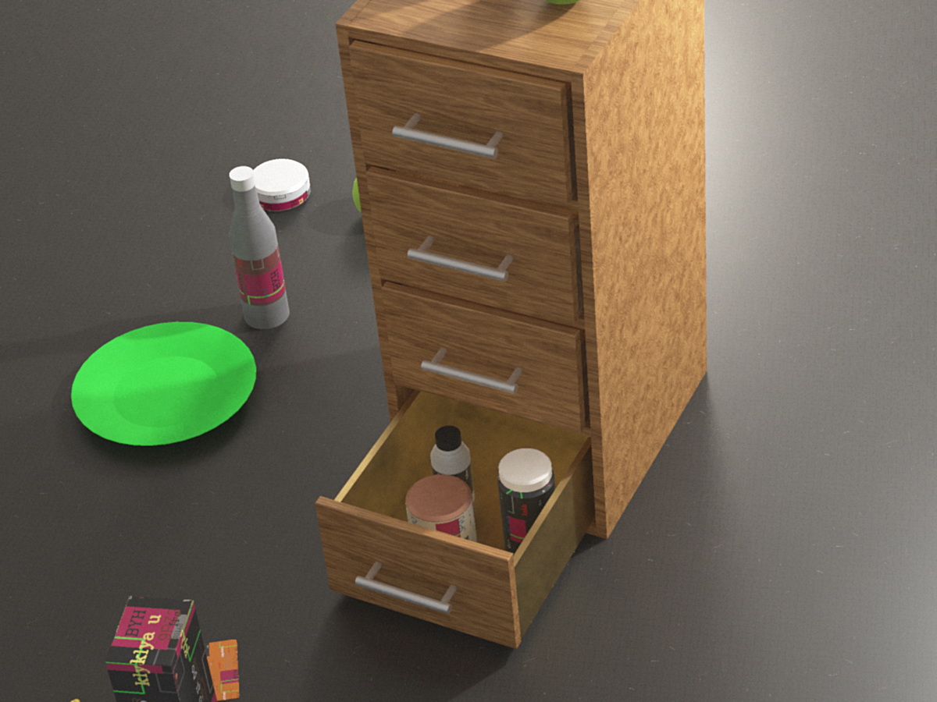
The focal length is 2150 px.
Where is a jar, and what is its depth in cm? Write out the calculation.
Location: (522, 493)
Endpoints: (499, 503), (549, 499)
Size in pixels = sqrt((549 - 499)^2 + (503 - 499)^2) = 50 px
Actual size ≈ 5.6 cm
Distance = focal length * actual size / size in pixels = 2150 * 5.6 / 50 = 240.8 cm
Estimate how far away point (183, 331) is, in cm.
280.9
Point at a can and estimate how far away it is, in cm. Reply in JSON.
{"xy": [281, 185], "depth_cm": 300.7}
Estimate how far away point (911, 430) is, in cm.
258.5
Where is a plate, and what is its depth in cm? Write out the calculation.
Location: (163, 383)
Endpoints: (72, 402), (255, 365)
Size in pixels = sqrt((255 - 72)^2 + (402 - 365)^2) = 187 px
Actual size ≈ 23.5 cm
Distance = focal length * actual size / size in pixels = 2150 * 23.5 / 187 = 270.2 cm
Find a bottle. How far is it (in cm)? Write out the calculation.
Location: (256, 256)
Endpoints: (232, 251), (277, 243)
Size in pixels = sqrt((277 - 232)^2 + (251 - 243)^2) = 46 px
Actual size ≈ 5.9 cm
Distance = focal length * actual size / size in pixels = 2150 * 5.9 / 46 = 275.8 cm
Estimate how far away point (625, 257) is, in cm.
230.9
